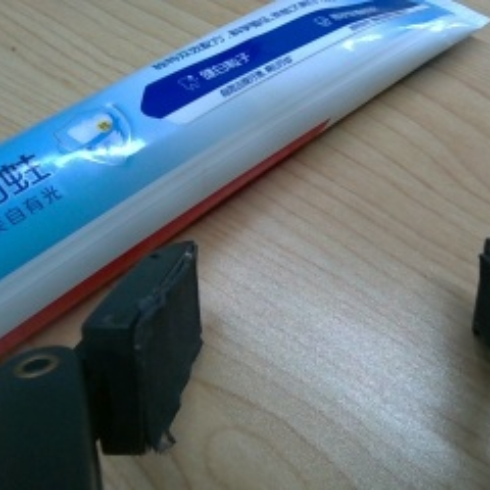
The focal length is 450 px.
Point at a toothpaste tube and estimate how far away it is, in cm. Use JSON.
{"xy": [13, 233], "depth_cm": 8.6}
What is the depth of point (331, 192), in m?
0.128
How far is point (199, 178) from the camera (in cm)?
10.6
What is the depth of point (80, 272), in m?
0.096
